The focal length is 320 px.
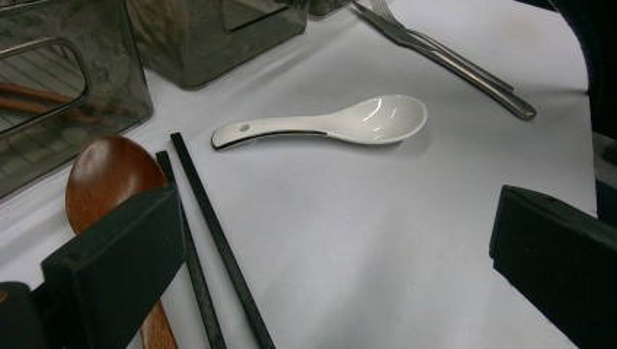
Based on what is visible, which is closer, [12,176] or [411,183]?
[12,176]

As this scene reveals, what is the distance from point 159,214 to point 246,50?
0.20m

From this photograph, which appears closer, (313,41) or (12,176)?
(12,176)

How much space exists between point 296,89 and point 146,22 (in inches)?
4.22

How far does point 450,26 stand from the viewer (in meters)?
0.37

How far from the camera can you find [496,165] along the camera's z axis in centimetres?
21.4

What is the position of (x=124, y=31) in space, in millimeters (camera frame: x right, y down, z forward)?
(-92, -72, 157)

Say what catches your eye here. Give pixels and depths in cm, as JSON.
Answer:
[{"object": "white ceramic spoon", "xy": [342, 124], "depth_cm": 20.4}, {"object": "wooden spoon", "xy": [109, 170], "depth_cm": 15.0}]

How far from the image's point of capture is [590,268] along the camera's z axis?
0.06m

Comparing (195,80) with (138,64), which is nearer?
(138,64)

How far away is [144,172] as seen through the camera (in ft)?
0.51

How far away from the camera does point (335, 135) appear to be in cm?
19.5

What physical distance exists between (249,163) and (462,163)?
0.14 m

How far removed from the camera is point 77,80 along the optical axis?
0.15 metres

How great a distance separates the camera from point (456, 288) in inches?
5.90

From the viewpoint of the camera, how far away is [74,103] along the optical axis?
0.15 metres

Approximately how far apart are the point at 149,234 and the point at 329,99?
0.19 m

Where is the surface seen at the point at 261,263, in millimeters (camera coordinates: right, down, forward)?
(-22, 41, 145)
